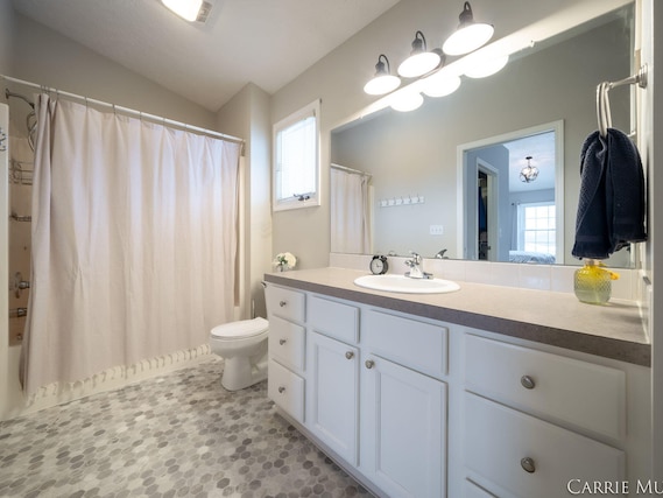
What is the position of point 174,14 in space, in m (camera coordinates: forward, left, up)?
(1.85, 1.08, 1.61)

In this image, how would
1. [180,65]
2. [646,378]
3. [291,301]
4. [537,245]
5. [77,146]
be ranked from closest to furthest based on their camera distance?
[646,378], [537,245], [291,301], [77,146], [180,65]

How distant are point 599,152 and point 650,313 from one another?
44 centimetres

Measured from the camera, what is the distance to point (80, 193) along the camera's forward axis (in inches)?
70.6

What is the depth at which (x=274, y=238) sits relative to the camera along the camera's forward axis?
2.53 m

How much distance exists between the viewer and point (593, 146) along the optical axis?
2.38 ft

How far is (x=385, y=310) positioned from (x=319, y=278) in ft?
1.77

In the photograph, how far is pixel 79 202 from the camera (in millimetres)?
1787

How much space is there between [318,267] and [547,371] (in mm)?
1557

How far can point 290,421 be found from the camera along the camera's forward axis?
1.54 metres

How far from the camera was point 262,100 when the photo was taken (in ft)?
8.11

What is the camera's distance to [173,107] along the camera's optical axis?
272 cm

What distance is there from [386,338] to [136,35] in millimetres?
2833

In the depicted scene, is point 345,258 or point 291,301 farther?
point 345,258

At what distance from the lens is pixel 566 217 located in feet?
3.37

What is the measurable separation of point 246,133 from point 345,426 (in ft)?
7.85

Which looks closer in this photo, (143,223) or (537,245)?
(537,245)

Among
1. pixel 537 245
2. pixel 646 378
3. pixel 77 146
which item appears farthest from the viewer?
pixel 77 146

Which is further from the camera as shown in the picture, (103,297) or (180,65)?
(180,65)

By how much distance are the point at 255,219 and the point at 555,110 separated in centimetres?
214

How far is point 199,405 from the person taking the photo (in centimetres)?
175

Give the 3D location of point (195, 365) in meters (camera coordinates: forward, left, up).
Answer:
(2.29, 1.16, -1.00)

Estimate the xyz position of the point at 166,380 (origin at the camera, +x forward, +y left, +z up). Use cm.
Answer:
(205, 126, -100)
